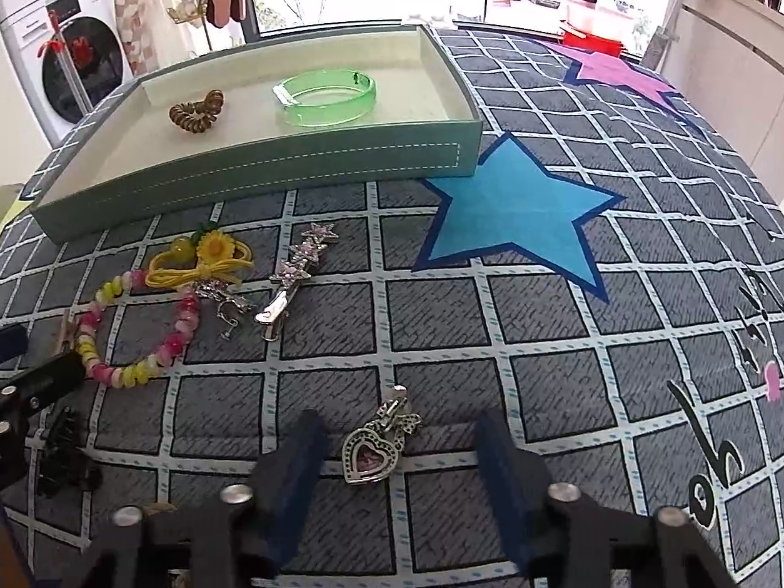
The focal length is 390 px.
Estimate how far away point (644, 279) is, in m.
0.16
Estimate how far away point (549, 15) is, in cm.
138.8
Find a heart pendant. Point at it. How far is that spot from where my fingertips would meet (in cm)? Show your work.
Where the fingertips would meet: at (400, 430), depth ≈ 12.9 cm
Heart pendant: at (368, 454), depth ≈ 12.0 cm
Forward = object depth - fingertip depth = 12.0 - 12.9 = -0.9 cm
Right of the fingertips ≈ -1.1 cm
Down from the fingertips ≈ 0.6 cm
Straight-line distance = √(forward² + right² + down²) = √((-0.9)² + (-1.1)² + 0.6²) = 1.5 cm
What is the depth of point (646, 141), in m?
0.23
